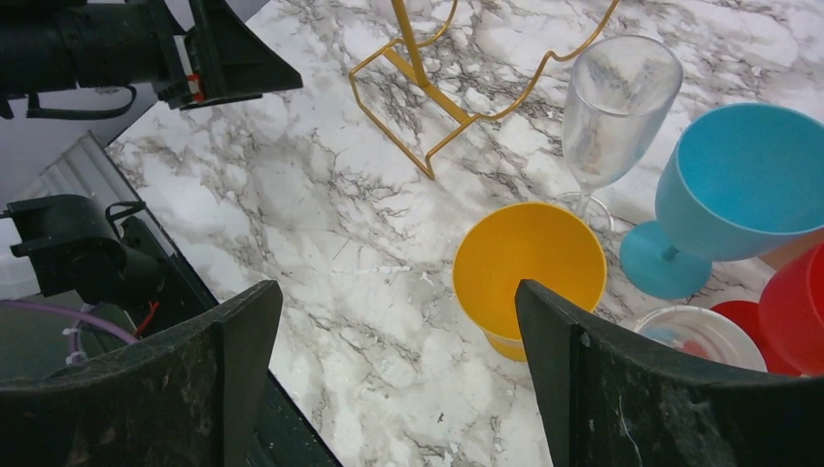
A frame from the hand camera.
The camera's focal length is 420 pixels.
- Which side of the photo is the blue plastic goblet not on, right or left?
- Left.
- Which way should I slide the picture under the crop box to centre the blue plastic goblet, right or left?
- Left.
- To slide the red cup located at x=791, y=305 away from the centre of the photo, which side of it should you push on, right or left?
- Left.
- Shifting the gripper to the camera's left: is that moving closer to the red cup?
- No.
